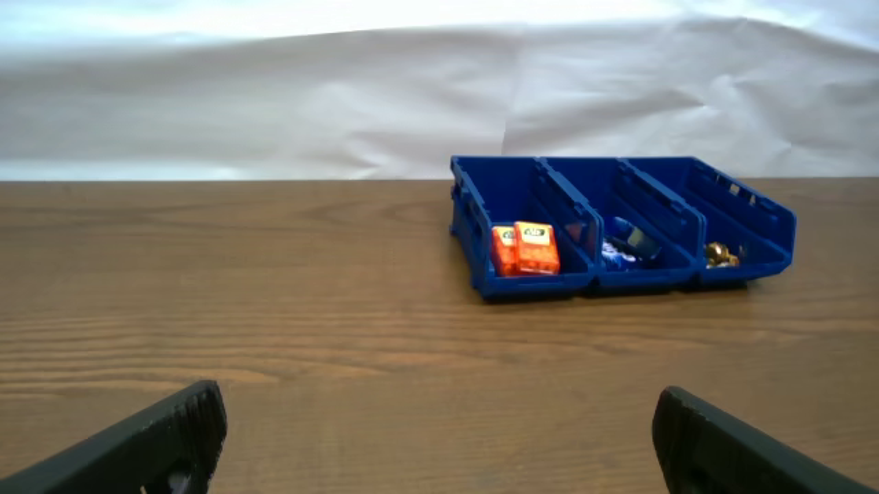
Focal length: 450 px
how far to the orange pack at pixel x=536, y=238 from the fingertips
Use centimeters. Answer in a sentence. The orange pack at pixel x=536, y=238 is located 32.5 centimeters from the end effector's fingertips.
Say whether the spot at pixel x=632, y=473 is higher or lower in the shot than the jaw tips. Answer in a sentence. In the shot, the spot at pixel x=632, y=473 appears lower than the jaw tips.
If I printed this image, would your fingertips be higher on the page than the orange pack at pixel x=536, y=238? No.
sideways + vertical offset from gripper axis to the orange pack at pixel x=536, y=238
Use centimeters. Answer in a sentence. In gripper coordinates, pointing the fingers straight at the orange pack at pixel x=536, y=238 calls for a shift of 7.7 centimeters to the right and 9.8 centimeters down.
